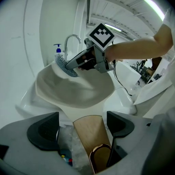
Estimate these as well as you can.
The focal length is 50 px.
Looking at the scrubber at pixel <65, 65> and the surface at <107, 112>, the one further back is the scrubber at pixel <65, 65>.
The distance from the camera to the surface at <80, 54> is 14.4 centimeters.
Going straight from the surface at <111, 115> to the scrubber at pixel <65, 65> covers 20.6 centimeters.
Comparing how far the surface at <111, 115> and the surface at <108, 62> are from the camera, the nearer is the surface at <111, 115>.
